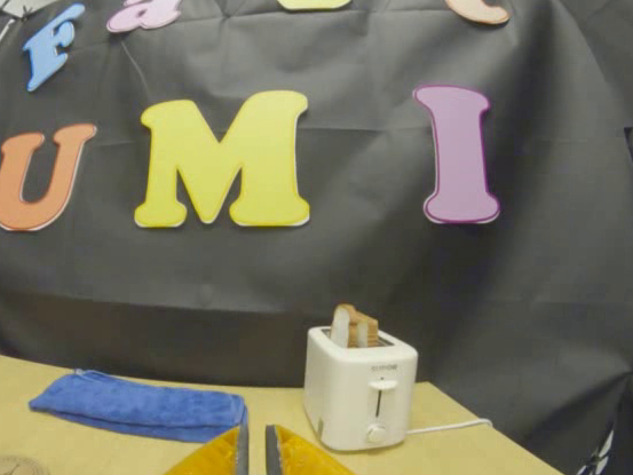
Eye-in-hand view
Which is at a greater distance from the camera, the spot at (12, 438) or the spot at (297, 56)?
A) the spot at (297, 56)
B) the spot at (12, 438)

A)

is the spot at (507, 93) closer than 60 inches to the camera
A) No
B) Yes

B)

Depth reading at the spot at (519, 58)?
A) 36.3 inches
B) 25.0 inches

B)

how far is the spot at (12, 438) from the spot at (50, 137) in real life
A) 16.2 inches
B) 31.4 inches

B)

Tell me which of the spot at (52, 467) and the spot at (50, 137) is more distant from the lens.
A) the spot at (52, 467)
B) the spot at (50, 137)

B)

Camera-to-spot at (214, 342) range?
A) 42.6 inches
B) 25.5 inches
C) 71.3 inches

B)

distance from the spot at (297, 56) to the spot at (519, 58)?
A) 19.9 inches
B) 13.1 inches
C) 8.6 inches
D) 5.7 inches

A)

